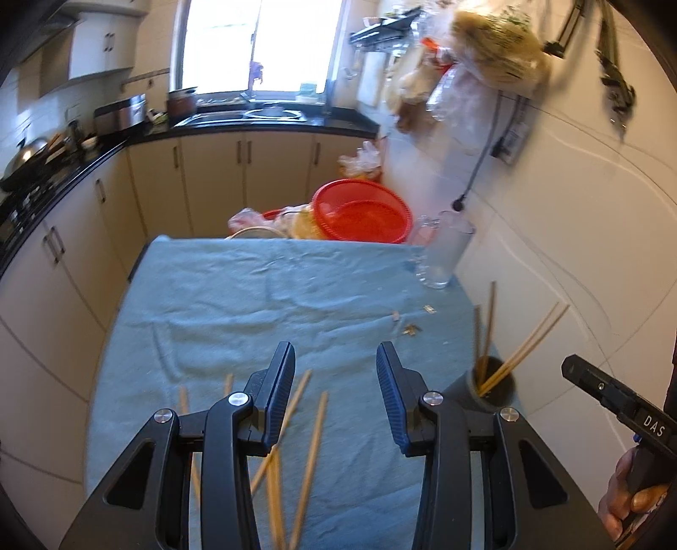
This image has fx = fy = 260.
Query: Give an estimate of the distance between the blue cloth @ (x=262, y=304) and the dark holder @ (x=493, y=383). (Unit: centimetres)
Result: 37.9 cm.
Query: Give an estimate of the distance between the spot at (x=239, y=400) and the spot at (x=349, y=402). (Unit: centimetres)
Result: 28.8 cm.
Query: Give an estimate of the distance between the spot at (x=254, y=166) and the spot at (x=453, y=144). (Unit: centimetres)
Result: 102.7 cm.
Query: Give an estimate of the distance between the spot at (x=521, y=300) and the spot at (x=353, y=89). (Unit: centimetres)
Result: 168.2 cm.
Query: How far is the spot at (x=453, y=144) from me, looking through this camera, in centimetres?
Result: 67.7 cm.
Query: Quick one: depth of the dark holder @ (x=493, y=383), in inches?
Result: 11.6 in.
